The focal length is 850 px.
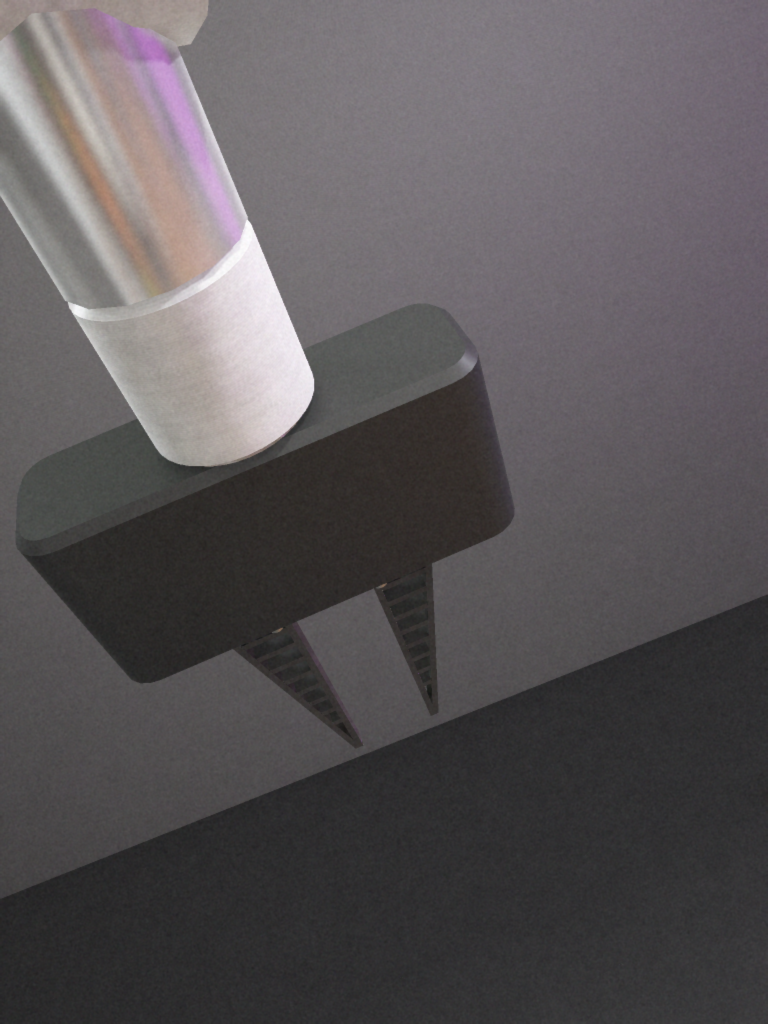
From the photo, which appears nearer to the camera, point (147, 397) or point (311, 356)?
point (147, 397)

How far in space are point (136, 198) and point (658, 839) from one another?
66.58 inches

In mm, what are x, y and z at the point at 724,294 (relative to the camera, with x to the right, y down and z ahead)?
(892, -570, 2217)

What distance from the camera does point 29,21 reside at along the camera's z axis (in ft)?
0.454

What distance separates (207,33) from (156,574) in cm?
199.0

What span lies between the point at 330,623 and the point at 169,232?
202.9 cm

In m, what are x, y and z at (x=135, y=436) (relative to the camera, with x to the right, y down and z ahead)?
(-0.067, -0.020, 0.229)

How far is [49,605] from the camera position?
2019 millimetres

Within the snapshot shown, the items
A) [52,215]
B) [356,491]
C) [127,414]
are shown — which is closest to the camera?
[52,215]

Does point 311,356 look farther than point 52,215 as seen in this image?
Yes

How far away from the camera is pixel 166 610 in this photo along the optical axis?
0.762 feet

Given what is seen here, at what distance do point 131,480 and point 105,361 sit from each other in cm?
3.5

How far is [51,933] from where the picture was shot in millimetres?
1917

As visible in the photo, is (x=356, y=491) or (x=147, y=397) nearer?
(x=147, y=397)

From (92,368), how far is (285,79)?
2.586ft

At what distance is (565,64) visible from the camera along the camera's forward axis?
2.032 m

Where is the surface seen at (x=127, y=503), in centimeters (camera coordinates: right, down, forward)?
(-6.4, -0.2, 21.0)

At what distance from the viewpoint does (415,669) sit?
30.9 centimetres

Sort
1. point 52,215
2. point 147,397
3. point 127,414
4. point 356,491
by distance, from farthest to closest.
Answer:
point 127,414
point 356,491
point 147,397
point 52,215

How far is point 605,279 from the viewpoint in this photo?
7.043 feet

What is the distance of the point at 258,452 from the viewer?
209 millimetres

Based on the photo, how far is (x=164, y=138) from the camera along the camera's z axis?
0.160 meters

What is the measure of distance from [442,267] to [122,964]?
5.574 ft
